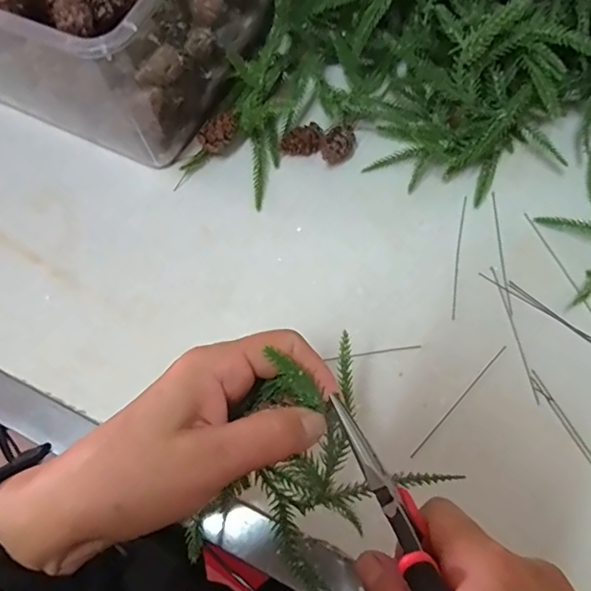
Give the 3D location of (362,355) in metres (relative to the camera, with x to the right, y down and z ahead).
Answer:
(0.046, 0.041, 0.348)

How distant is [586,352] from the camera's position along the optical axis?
34.1 cm

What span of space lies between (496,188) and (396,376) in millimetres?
169

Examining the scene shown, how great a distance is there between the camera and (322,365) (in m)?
0.239

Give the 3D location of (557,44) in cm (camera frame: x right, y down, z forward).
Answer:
(17.7, -16.9, 34.2)

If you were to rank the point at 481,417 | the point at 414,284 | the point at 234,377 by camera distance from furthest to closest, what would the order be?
1. the point at 414,284
2. the point at 481,417
3. the point at 234,377

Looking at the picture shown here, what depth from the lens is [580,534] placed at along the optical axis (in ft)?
1.002

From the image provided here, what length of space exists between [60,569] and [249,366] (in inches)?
4.68

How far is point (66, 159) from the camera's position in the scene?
0.405m

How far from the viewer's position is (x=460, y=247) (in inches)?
14.71

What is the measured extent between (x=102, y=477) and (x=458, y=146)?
0.321 m

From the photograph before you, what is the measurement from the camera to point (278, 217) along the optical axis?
1.285ft

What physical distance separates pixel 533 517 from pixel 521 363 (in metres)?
0.096

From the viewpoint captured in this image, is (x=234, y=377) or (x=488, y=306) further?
(x=488, y=306)

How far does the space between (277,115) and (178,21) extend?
10.2 centimetres

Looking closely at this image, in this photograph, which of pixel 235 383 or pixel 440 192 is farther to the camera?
pixel 440 192

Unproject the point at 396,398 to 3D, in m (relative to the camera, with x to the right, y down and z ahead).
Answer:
(0.068, 0.069, 0.337)

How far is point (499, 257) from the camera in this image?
1.215ft

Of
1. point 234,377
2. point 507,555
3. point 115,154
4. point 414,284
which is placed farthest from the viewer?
point 115,154

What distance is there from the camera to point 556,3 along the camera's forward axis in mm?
350

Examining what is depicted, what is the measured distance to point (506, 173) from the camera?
395 mm

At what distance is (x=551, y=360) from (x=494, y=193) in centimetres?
13.3
